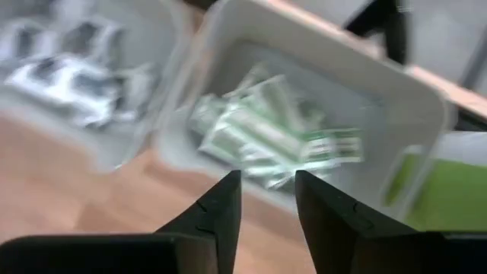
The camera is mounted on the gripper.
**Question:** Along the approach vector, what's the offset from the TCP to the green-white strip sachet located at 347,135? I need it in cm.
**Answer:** Close to 13.6 cm.

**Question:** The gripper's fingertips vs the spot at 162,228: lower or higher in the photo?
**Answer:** In the photo, the gripper's fingertips appear higher than the spot at 162,228.

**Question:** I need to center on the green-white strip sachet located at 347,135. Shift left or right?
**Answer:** Right, judging by the image.

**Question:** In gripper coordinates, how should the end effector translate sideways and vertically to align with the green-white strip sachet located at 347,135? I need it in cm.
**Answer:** Move the gripper 8.9 cm right and 3.1 cm down.

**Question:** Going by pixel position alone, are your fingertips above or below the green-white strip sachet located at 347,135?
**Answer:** The fingertips appear below the green-white strip sachet located at 347,135 in the photo.

